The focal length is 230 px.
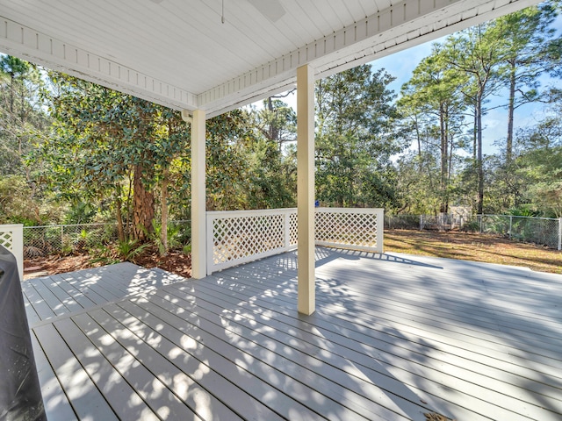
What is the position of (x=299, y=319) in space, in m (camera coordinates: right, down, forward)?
(0.19, 1.12, 2.38)

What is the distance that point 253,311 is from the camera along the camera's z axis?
8.38ft

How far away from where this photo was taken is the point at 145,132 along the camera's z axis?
15.7ft

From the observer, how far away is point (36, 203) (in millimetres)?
7582

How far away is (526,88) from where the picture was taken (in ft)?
31.8

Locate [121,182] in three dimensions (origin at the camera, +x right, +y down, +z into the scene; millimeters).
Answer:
(-4082, -708, 5941)

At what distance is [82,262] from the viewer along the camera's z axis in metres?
5.49

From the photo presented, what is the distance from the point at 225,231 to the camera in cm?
424

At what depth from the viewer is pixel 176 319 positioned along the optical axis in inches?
93.6

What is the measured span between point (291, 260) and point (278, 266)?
0.54 m

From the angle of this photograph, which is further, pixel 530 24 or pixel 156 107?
pixel 530 24

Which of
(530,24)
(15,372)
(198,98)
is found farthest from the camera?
(530,24)

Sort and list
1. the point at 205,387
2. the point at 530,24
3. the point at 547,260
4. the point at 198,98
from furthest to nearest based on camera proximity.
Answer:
the point at 530,24 > the point at 547,260 > the point at 198,98 > the point at 205,387

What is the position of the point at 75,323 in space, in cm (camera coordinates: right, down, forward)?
(-206, 113, 232)

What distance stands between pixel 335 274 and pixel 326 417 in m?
2.68

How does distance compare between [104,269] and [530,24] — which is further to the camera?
[530,24]

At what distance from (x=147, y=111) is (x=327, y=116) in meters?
7.68

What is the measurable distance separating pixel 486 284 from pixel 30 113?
1707cm

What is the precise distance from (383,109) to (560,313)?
365 inches

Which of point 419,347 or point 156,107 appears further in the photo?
point 156,107

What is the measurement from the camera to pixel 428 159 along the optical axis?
1170cm

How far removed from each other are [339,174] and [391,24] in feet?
24.4

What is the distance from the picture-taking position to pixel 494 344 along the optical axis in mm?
1953
